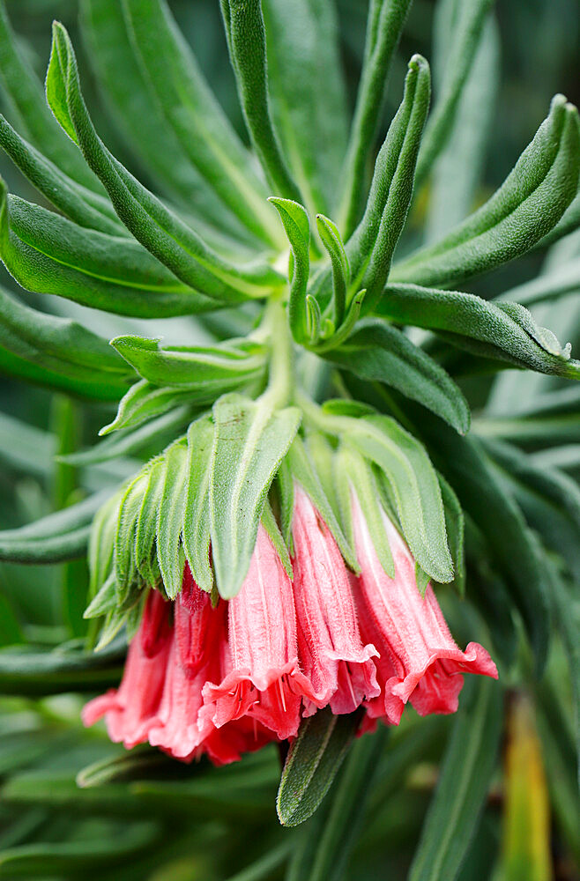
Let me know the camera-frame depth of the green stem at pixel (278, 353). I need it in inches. 7.8 in
